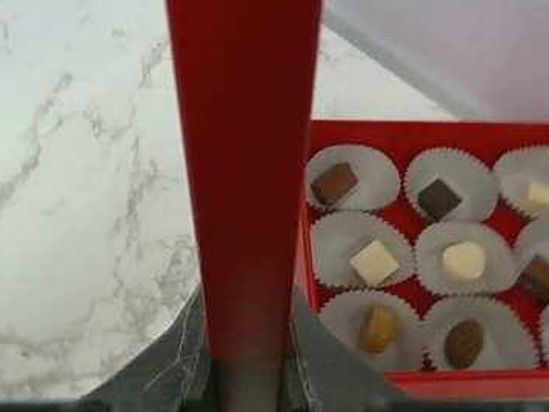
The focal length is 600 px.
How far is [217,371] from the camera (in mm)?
98

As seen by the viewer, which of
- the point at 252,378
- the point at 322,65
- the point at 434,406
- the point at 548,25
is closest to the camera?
the point at 434,406

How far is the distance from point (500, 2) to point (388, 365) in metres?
0.301

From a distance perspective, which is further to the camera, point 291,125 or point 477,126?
point 477,126

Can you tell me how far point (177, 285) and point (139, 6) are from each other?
307 mm

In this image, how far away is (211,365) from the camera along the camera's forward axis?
94 mm

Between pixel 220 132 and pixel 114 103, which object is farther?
pixel 114 103

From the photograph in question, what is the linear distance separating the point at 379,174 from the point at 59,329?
271 mm

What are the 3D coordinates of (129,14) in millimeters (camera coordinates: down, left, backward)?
(-190, 144, -594)

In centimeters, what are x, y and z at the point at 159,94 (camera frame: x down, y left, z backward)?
(-10.1, 10.4, -54.2)

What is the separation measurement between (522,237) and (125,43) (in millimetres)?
393

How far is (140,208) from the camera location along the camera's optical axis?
479mm

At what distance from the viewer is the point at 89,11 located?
591 millimetres

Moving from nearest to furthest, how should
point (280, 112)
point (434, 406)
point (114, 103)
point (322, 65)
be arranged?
point (434, 406) < point (280, 112) < point (114, 103) < point (322, 65)

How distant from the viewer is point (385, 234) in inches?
17.93

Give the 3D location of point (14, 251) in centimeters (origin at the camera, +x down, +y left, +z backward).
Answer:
(3.4, 19.7, -45.0)

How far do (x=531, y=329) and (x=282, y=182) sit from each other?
0.419 m

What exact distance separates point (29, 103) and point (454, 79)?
0.387 m

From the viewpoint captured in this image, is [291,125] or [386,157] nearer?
[291,125]

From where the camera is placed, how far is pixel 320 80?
56.7 centimetres

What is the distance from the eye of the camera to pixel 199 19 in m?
0.052

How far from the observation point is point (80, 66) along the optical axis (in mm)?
552

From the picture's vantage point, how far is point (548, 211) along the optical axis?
0.482m
